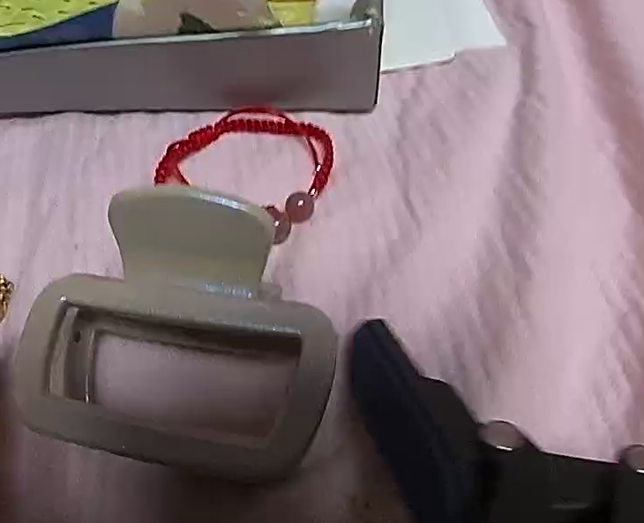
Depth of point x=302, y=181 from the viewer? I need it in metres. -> 0.151 m
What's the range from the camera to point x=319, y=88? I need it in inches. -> 6.1 in
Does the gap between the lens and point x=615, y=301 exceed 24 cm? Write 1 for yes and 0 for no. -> 0
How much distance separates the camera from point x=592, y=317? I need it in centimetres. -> 12.1 cm
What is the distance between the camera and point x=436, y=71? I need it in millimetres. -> 171 mm
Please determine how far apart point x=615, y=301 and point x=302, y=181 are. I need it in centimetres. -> 9.2 cm
